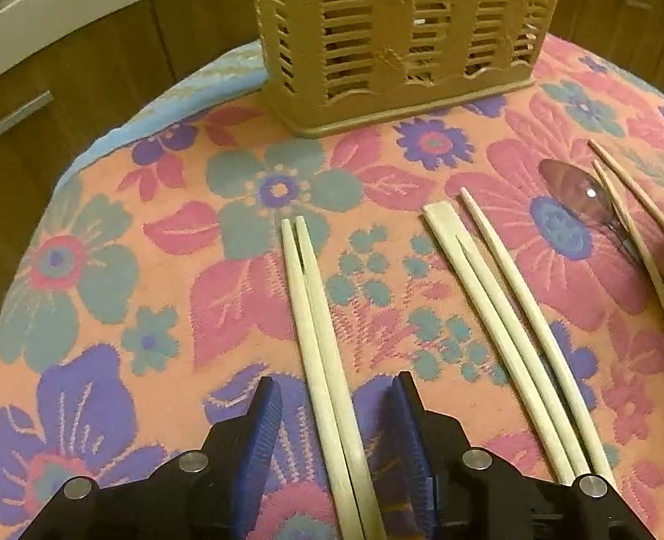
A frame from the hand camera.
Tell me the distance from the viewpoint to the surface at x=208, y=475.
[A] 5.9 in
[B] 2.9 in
B
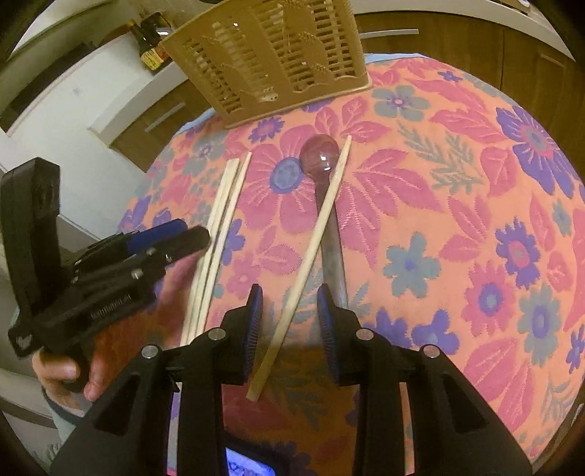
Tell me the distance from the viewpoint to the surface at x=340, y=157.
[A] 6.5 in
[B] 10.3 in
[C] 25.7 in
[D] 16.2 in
A
